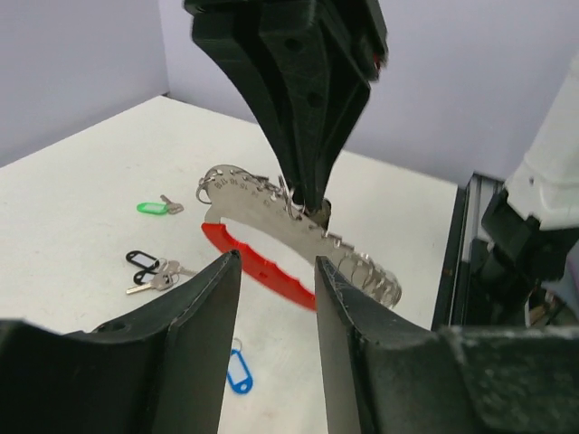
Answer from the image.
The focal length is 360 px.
Would a robot that believes the blue plastic tag @ <240, 379> is further left than the green-tagged key @ <147, 207> in this view be mistaken?
yes
Is it true that the blue plastic tag @ <240, 379> is closer to the camera than the green-tagged key @ <147, 207>?
yes
Reading the scene right to left like a line of text, which comes first, the blue plastic tag @ <240, 379> or the green-tagged key @ <147, 207>?
the blue plastic tag
If the rule is 'grab the green-tagged key @ <147, 207> unless it is closer to the camera than the blue plastic tag @ <240, 379>', should the green-tagged key @ <147, 207> be grabbed?
yes
